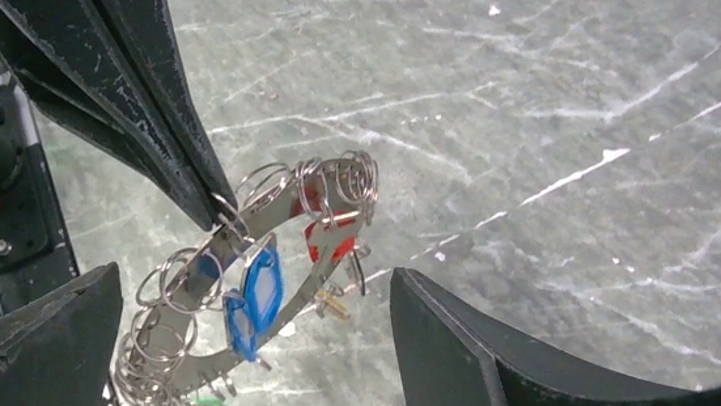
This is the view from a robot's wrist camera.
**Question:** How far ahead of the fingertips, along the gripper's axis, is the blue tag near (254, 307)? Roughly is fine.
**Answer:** Close to 2 cm.

